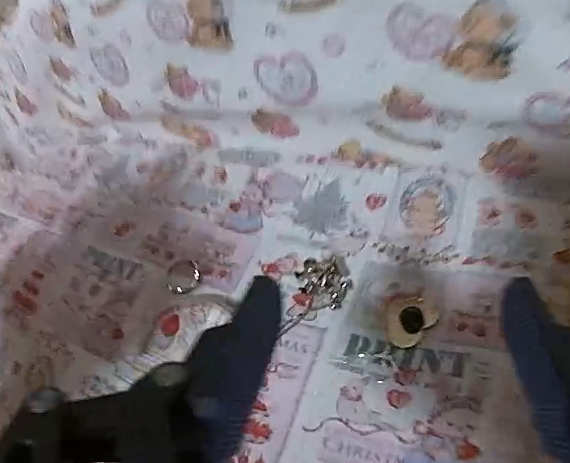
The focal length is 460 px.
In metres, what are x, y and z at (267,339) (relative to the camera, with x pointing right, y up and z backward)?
(-0.005, -0.025, -0.104)

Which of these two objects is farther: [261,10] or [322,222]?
[322,222]

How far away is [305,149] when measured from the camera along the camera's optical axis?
0.27 metres

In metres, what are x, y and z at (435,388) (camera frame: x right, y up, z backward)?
(0.056, -0.064, -0.166)

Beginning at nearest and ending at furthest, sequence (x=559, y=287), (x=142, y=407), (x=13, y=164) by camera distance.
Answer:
(x=142, y=407), (x=559, y=287), (x=13, y=164)

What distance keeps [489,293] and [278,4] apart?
158mm

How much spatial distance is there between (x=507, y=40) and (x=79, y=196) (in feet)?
0.98

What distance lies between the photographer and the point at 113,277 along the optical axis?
0.828 feet

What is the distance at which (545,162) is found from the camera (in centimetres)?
19.2

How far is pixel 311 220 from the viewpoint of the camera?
0.782 ft

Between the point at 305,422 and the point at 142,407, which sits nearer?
the point at 142,407

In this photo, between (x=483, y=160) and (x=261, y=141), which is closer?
(x=483, y=160)

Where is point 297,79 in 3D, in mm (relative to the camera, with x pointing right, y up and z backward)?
(5, 73, -213)

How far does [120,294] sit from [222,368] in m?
0.18

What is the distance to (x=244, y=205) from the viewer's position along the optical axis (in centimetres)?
25.9

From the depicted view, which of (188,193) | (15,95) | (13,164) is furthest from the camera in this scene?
(13,164)

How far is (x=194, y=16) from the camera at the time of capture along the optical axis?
209 mm

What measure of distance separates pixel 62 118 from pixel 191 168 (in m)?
0.17

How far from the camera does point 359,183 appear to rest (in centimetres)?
24.1

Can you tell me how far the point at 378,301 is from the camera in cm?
20.0

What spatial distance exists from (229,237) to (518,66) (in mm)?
168

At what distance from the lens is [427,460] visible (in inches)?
5.91

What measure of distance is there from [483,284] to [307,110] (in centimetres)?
12.4
